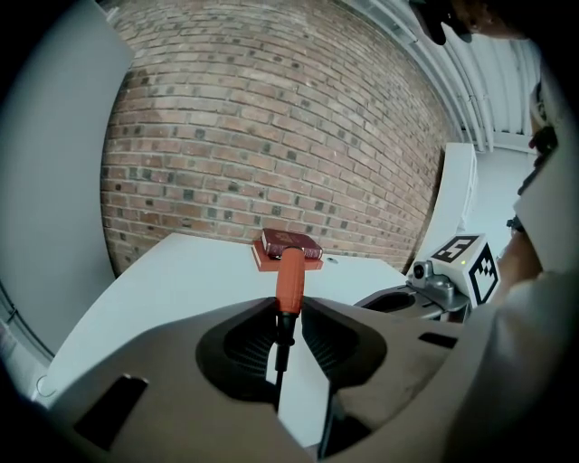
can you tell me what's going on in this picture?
a gripper is holding a screwdriver with an orange-red handle above a white table, with a couple of red book-like items near a brick wall.
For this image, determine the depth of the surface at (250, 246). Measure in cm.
58 cm
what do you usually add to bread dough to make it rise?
yeast
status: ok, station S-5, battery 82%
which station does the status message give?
the station is S-5.
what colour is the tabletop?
white
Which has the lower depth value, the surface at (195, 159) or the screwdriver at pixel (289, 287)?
The screwdriver at pixel (289, 287)
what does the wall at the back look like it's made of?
it looks like it's made of bricks.
